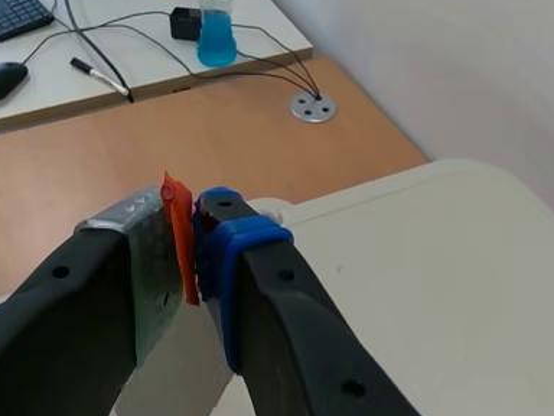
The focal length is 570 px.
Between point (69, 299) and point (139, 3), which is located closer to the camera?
point (69, 299)

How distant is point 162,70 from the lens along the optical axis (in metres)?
0.933

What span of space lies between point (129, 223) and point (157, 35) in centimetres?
96.2

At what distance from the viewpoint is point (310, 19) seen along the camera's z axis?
1.026 meters

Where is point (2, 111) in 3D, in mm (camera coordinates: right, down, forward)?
(-424, -148, 841)

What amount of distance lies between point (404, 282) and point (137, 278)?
364 millimetres

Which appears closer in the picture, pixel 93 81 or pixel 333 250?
pixel 333 250

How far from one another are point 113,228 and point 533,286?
0.420m

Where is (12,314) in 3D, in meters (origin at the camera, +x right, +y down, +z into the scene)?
(-0.036, 0.015, 0.075)

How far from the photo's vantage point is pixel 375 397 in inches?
2.58

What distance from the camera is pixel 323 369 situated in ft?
0.228

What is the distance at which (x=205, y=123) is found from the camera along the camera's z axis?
871 mm

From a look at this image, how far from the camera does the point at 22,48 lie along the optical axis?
3.118 ft

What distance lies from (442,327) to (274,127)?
20.22 inches

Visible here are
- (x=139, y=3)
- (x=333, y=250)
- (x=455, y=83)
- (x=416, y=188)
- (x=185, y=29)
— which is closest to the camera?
(x=333, y=250)

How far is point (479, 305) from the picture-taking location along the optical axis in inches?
17.19

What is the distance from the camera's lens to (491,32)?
0.669 m

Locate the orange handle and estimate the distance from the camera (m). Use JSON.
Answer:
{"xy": [176, 231], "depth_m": 0.120}
